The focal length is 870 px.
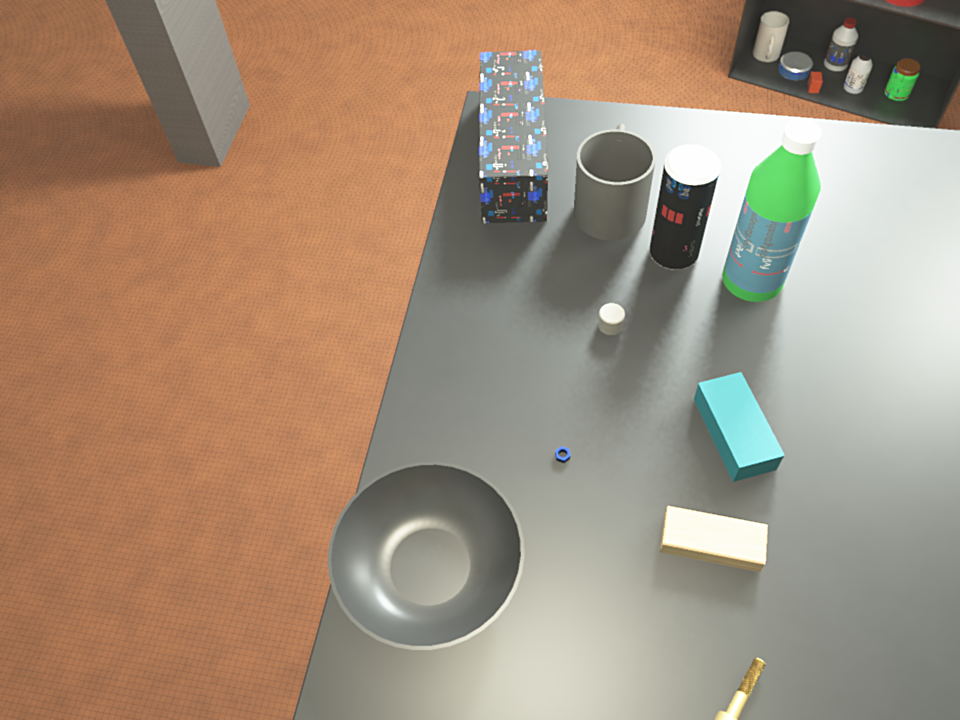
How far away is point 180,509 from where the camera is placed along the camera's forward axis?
176.3 cm

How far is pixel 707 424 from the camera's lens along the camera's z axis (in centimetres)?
82.1

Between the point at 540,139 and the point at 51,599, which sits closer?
the point at 540,139

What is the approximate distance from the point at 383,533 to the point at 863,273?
0.564m

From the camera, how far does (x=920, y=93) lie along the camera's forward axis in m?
2.332

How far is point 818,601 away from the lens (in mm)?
729

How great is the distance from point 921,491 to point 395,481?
468 mm

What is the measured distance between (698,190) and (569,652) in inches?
17.18

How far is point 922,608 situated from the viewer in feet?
2.368

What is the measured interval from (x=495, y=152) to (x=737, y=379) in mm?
351

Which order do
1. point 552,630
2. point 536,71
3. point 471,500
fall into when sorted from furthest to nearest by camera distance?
1. point 536,71
2. point 471,500
3. point 552,630

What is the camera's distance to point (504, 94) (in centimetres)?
98.9

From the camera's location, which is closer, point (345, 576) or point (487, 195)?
point (345, 576)

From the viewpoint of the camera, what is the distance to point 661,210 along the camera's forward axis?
872 mm

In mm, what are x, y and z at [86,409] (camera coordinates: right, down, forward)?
(-858, 108, 1906)

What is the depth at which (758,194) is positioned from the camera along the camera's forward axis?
31.32 inches

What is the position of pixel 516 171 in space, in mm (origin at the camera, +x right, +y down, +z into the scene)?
(38, -199, 921)
